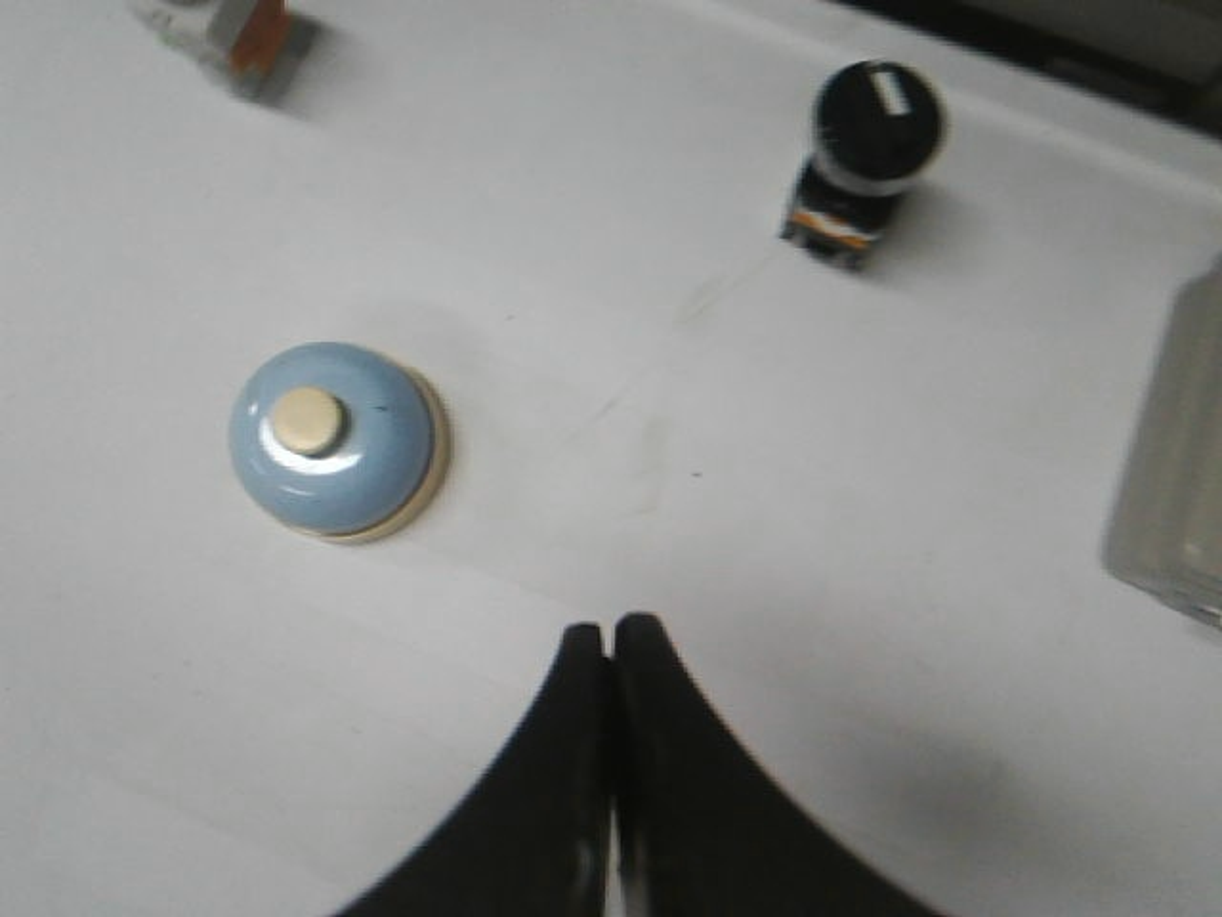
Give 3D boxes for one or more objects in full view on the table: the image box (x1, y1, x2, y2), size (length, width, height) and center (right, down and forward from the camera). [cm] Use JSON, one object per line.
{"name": "blue round lid", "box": [229, 342, 445, 537], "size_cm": [5.6, 5.5, 4.1], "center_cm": [-8.2, -0.5, 28.4]}

